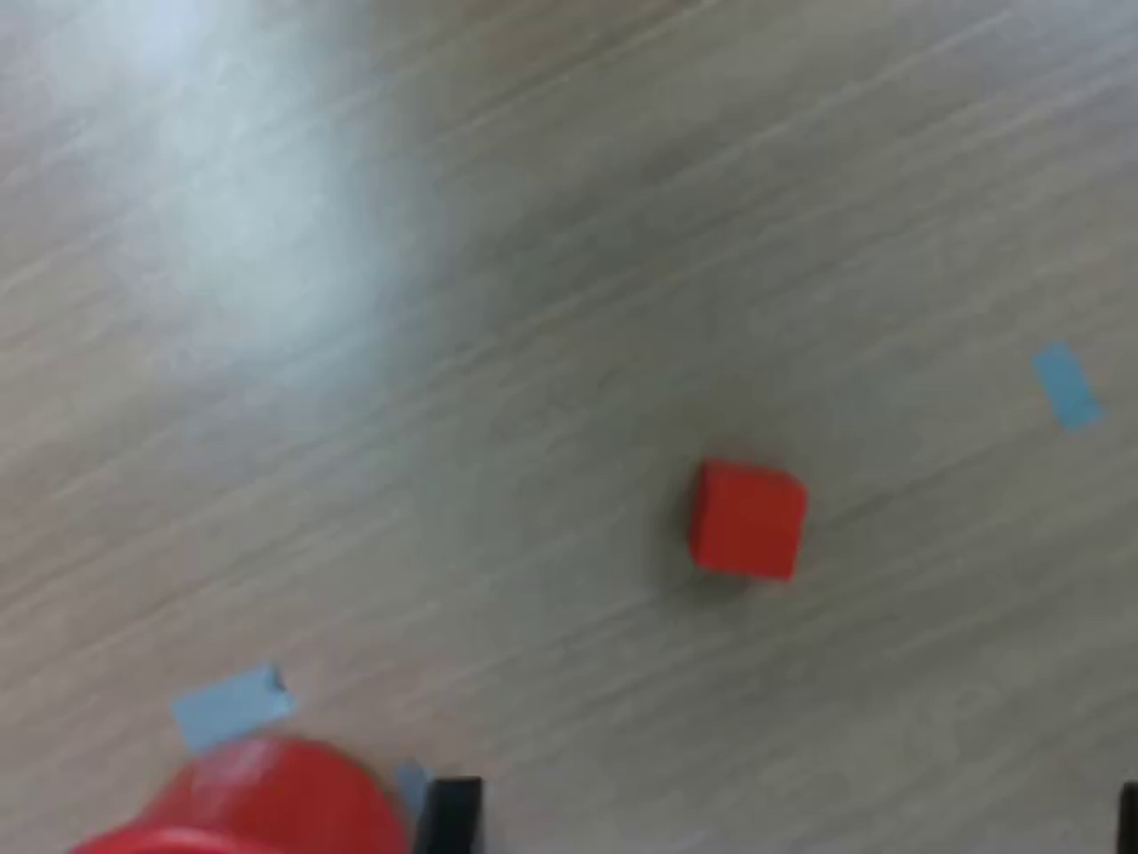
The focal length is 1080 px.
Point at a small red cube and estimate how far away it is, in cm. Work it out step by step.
Location: (749, 506)
Edges: (696, 512), (803, 530)
Size in pixels = √((803 - 696)² + (530 - 512)²) = 109 px
Physical size ≈ 2.8 cm
Depth = focal length × physical size / size in pixels = 1080 × 2.8 / 109 = 27.7 cm
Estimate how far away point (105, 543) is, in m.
0.316
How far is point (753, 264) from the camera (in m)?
0.301
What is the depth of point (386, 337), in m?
0.306
